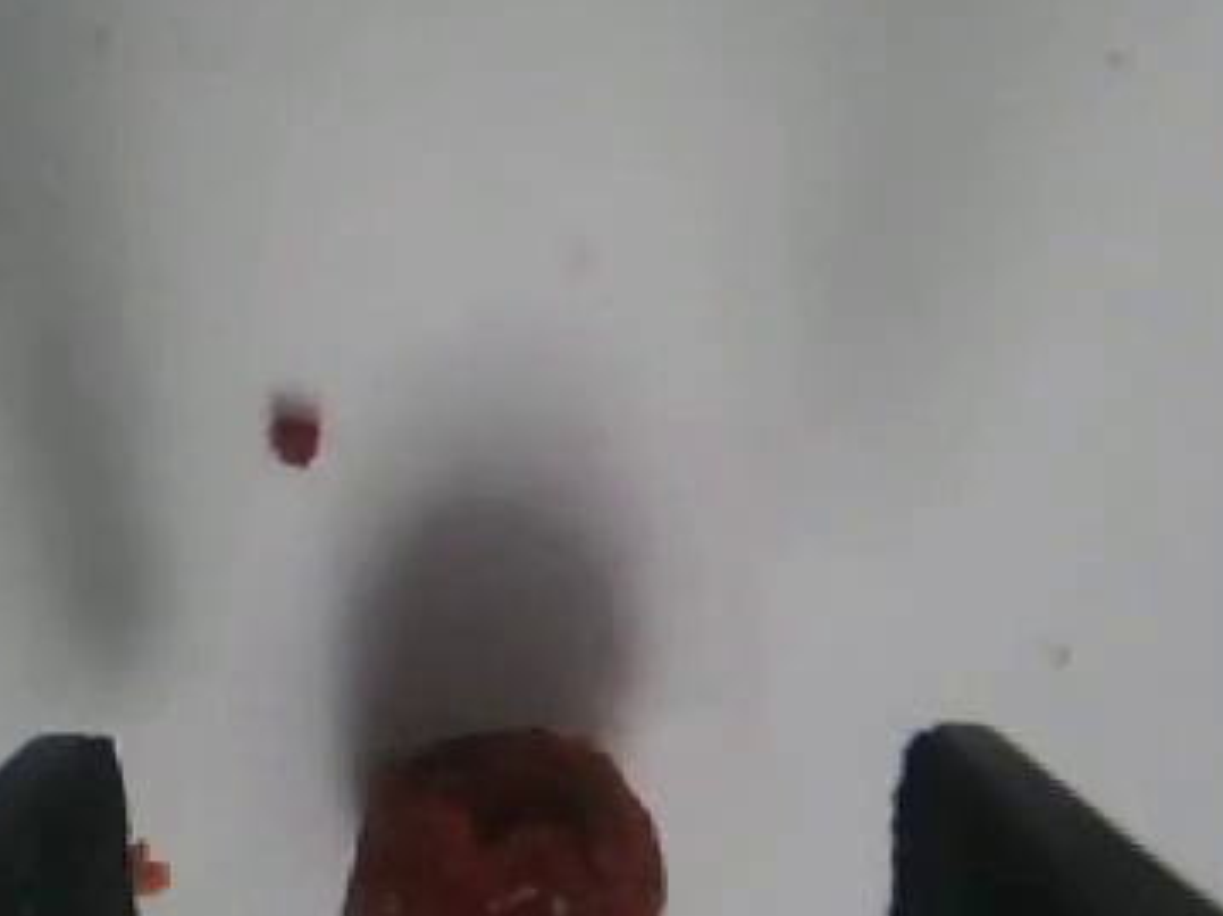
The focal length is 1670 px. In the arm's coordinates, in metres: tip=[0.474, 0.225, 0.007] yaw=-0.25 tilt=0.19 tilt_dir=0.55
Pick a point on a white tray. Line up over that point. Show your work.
White tray: at (918, 144)
Spot straight below the gripper: (506, 813)
Gap right in the picture ≈ 0.036 m
Gap up in the picture ≈ 0.048 m
Picture right, in the arm's axes = (cos(yaw), sin(yaw)) = (cos(-0.25), sin(-0.25)) = (0.969, -0.247)
Picture up, in the arm's axes = (-sin(yaw), cos(yaw)) = (0.247, 0.969)
Move = gap right · picture right + gap up · picture up = 0.036 · (0.969, -0.247) + 0.048 · (0.247, 0.969) = (0.047, 0.038) m
Target = tip + move = (0.474, 0.225) + (0.047, 0.038) = (0.521, 0.263) m
Length of the move = √(0.047² + 0.038²) = 0.060 m
Lined up before moving (within 0.02 m)? 0.060 ≥ 0.02, so no
